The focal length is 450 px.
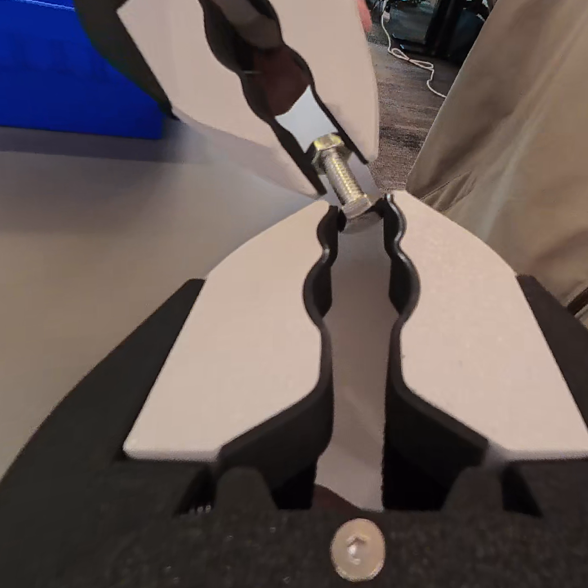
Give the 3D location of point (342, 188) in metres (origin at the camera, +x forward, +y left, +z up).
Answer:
(0.131, -0.015, 0.032)

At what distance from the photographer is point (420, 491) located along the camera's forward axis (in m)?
0.230

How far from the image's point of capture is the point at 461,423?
0.217 ft

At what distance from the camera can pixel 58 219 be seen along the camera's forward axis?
0.314m

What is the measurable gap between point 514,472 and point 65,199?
0.333 metres

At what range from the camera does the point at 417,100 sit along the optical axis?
2308 mm

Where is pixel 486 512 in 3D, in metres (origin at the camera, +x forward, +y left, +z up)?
(0.057, -0.024, -0.026)

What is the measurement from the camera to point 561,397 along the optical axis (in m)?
0.067

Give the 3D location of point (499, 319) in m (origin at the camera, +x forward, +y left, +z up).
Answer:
(0.080, -0.039, -0.005)

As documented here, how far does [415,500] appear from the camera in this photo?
228 millimetres

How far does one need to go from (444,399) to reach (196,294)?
0.051 meters

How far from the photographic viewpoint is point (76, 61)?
329mm

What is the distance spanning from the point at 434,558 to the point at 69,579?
40mm

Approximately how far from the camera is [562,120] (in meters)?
0.287

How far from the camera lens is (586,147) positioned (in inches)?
10.68
